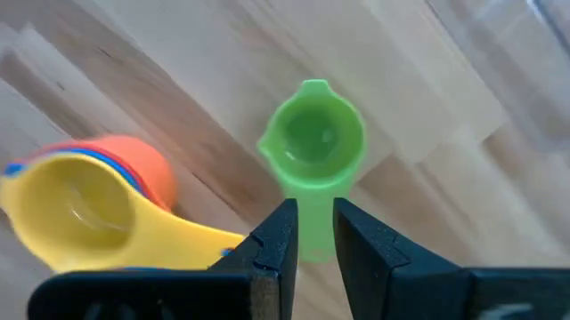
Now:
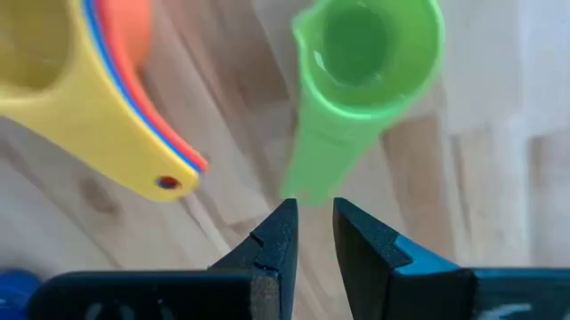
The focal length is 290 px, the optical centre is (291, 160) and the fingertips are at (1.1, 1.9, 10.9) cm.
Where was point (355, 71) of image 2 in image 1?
[319, 151]
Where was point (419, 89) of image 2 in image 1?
[362, 149]
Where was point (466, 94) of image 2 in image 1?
[409, 132]
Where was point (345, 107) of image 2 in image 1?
[319, 180]
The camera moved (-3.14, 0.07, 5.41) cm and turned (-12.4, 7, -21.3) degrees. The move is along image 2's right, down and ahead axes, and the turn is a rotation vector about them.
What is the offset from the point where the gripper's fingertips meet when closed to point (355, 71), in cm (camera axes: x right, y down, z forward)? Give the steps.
Same point in image 1: (319, 151)
Lens distortion: small
With the camera's turn undone = (319, 151) rotated by (12.4, -7, 21.3) degrees = (298, 93)
Disparity in x = 298 - 355 = -57 px
Pixels from centre = 298 - 291 = 7 px
Depth = (focal length * move right - pixels from centre * move ahead) / disparity = (290 * (-3.14) - 7 * 5.41) / (-57) = (-910.6 - 37.87) / (-57) = -948.47 / (-57) = 16.6 cm
Right of the camera = (x - centre x) * depth / focal length = (355 - 291) * 16.6 / 290 = 3.7 cm
Down from the camera = (y - centre y) * depth / focal length = (71 - 160) * 16.6 / 290 = -5.1 cm
Offset = (right, down, depth) - fingertips = (3.7, -5.1, 16.6) - (1.1, 1.9, 10.9) = (2.6, -7.0, 5.7) cm
Between the fingers? no
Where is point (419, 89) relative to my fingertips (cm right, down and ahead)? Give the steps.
Same point in image 1: (362, 149)
Lens distortion: small
With the camera's turn undone = (362, 149) rotated by (12.4, -7, 21.3) degrees = (338, 107)
Disparity in x = 338 - 419 = -81 px
Pixels from centre = 338 - 291 = 47 px
Depth = (focal length * move right - pixels from centre * move ahead) / disparity = (290 * (-3.14) - 47 * 5.41) / (-81) = (-910.6 - 254.27) / (-81) = -1164.87 / (-81) = 14.4 cm
Right of the camera = (x - centre x) * depth / focal length = (419 - 291) * 14.4 / 290 = 6.4 cm
Down from the camera = (y - centre y) * depth / focal length = (89 - 160) * 14.4 / 290 = -3.5 cm
Offset = (right, down, depth) - fingertips = (6.4, -3.5, 14.4) - (1.1, 1.9, 10.9) = (5.3, -5.4, 3.5) cm
Between the fingers? no
